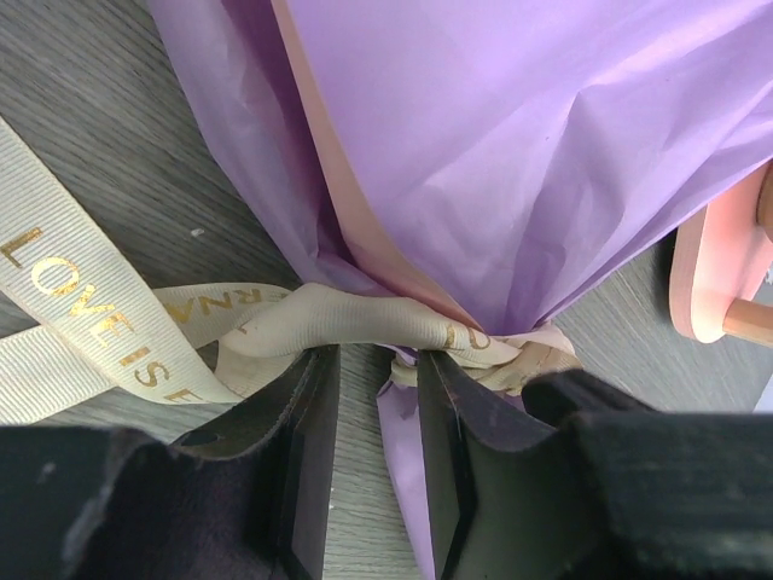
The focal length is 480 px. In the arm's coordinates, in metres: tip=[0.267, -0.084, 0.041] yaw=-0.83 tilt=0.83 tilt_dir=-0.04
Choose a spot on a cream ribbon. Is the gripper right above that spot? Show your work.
Cream ribbon: at (111, 331)
Where the gripper would land: (377, 350)
Gap right in the image ≈ -0.068 m
Gap up in the image ≈ 0.015 m
Image right, in the arm's axes = (cos(yaw), sin(yaw)) = (cos(-0.83), sin(-0.83)) = (0.675, -0.738)
Image up, in the arm's axes = (-sin(yaw), cos(yaw)) = (0.738, 0.675)
Move = gap right * image right + gap up * image up = -0.068 * (0.675, -0.738) + 0.015 * (0.738, 0.675) = (-0.035, 0.060) m
Target = tip + move = (0.267, -0.084) + (-0.035, 0.060) = (0.232, -0.024) m
Length of the move = sqrt((-0.035)^2 + 0.060^2) = 0.069 m
Lined up (within 0.02 m)? 0.069 >= 0.02, so no
